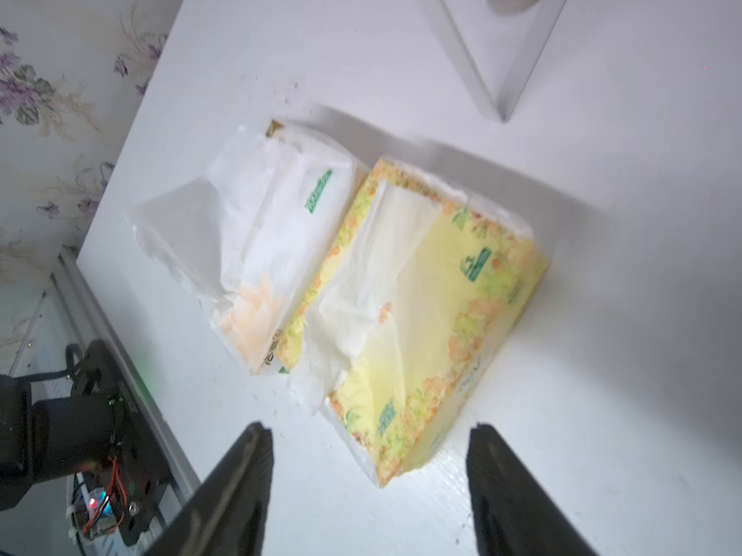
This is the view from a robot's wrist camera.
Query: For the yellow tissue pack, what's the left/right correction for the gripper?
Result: My estimate is 2cm right.
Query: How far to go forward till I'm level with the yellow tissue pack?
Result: Looks like 8cm.
